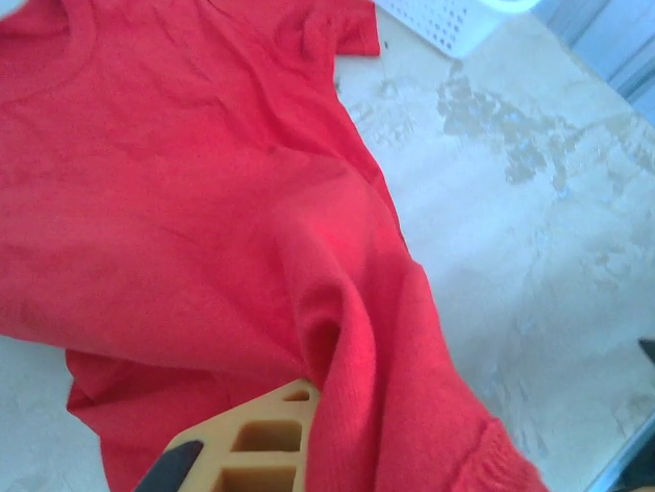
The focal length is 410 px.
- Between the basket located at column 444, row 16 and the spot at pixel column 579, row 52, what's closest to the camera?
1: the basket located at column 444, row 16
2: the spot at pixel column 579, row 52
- 1: the basket located at column 444, row 16
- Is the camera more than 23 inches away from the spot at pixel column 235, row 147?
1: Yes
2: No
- 2: No
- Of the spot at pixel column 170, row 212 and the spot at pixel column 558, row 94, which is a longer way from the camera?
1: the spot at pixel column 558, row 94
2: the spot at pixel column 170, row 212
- 1: the spot at pixel column 558, row 94
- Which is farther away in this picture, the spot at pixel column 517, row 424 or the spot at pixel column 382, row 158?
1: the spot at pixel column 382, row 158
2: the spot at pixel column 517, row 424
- 1: the spot at pixel column 382, row 158
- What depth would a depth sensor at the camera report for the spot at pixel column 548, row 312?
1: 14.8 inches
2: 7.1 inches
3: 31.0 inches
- 1: 14.8 inches
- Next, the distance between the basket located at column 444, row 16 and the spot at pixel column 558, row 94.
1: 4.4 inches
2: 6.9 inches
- 2: 6.9 inches
